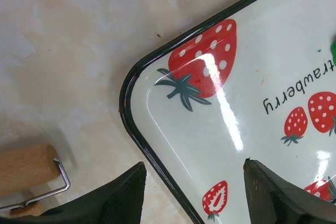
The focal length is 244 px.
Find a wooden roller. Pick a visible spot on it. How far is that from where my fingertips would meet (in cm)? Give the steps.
Where the fingertips would meet: at (198, 166), depth: about 14.9 cm
Wooden roller: at (7, 169), depth: about 15.6 cm
Ahead = object depth - fingertip depth = 15.6 - 14.9 = 0.7 cm
Right of the fingertips: about -12.4 cm
Down from the fingertips: about 0.3 cm
Total distance = sqrt(ahead^2 + right^2 + down^2) = sqrt(0.7^2 + (-12.4)^2 + 0.3^2) = 12.4 cm
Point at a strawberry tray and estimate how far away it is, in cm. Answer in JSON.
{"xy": [125, 107], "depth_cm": 19.0}
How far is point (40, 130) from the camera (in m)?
0.181
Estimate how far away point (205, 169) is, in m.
0.238
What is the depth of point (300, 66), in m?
0.244
